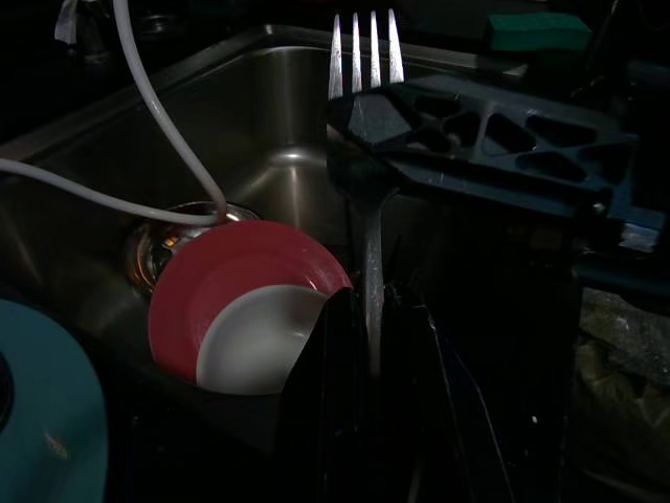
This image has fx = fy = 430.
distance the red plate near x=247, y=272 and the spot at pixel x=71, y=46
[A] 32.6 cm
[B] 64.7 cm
A
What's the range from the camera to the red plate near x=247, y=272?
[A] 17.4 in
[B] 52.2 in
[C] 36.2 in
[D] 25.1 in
A
